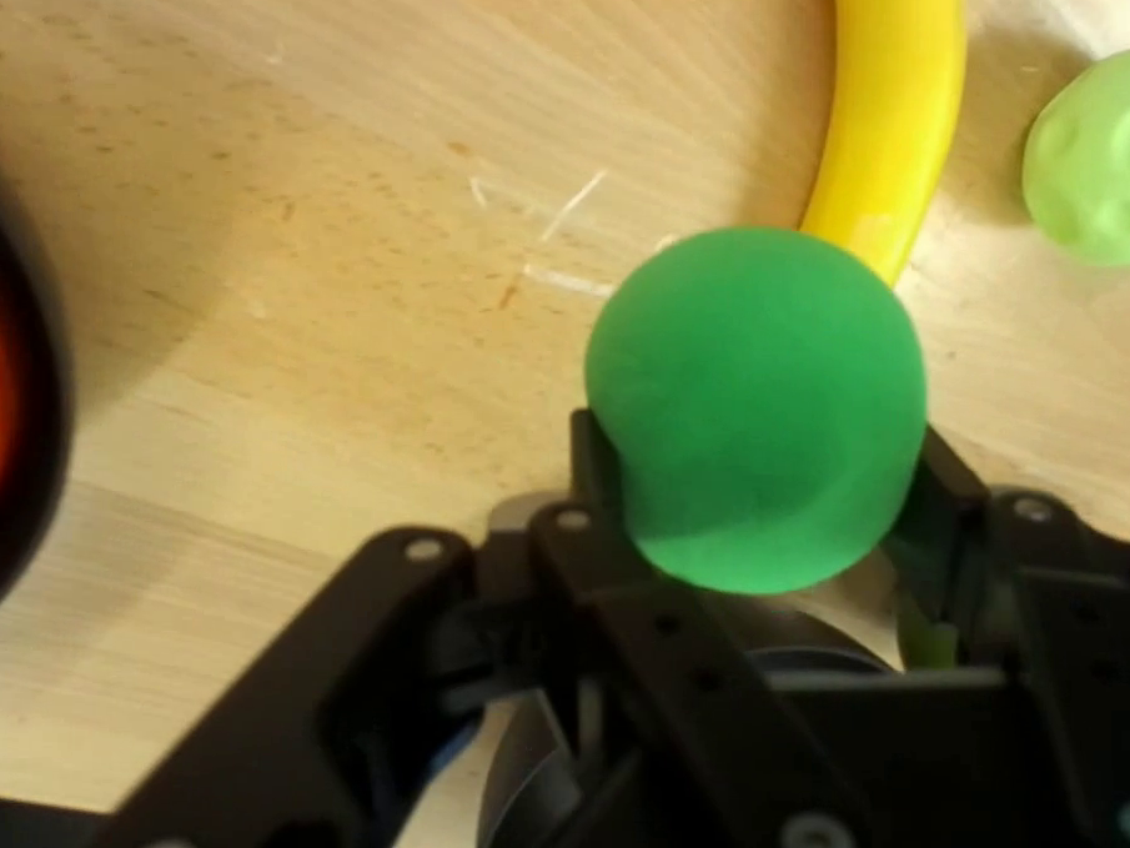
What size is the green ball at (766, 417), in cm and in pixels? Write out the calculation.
Real size ≈ 6.0 cm
Edges: (712, 232), (815, 581)
Size in the image = sqrt((815 - 712)^2 + (581 - 232)^2) = 364 px
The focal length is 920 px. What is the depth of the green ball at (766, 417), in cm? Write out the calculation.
Distance = focal length * real size / size in the image = 920 * 6.0 / 364 = 15.2 cm
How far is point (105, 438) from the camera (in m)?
0.267
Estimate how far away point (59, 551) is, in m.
0.276
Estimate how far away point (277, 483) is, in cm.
28.4
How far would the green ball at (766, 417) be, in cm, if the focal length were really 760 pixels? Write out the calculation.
Distance = focal length * real size / size in the image = 760 * 6.0 / 364 = 12.5 cm
